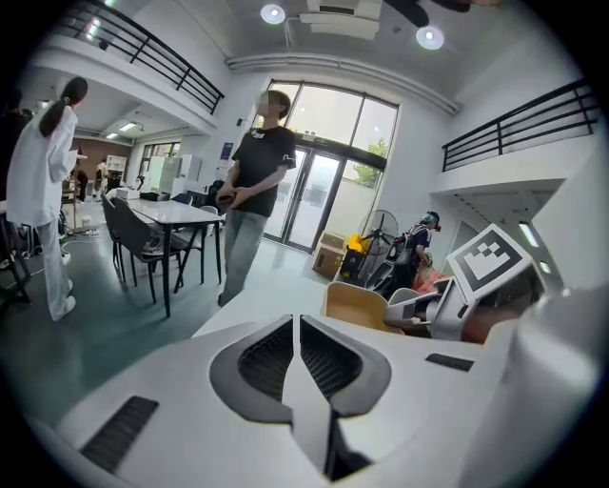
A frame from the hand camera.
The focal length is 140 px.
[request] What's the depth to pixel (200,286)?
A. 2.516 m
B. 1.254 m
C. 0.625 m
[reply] B
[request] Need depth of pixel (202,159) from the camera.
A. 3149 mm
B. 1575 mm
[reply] A
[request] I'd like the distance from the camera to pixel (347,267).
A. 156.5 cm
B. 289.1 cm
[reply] B
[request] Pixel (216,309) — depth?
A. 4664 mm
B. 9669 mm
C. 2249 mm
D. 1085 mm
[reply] D
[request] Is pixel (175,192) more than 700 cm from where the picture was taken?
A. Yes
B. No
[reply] B
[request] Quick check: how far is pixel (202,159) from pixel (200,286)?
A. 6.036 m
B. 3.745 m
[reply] B
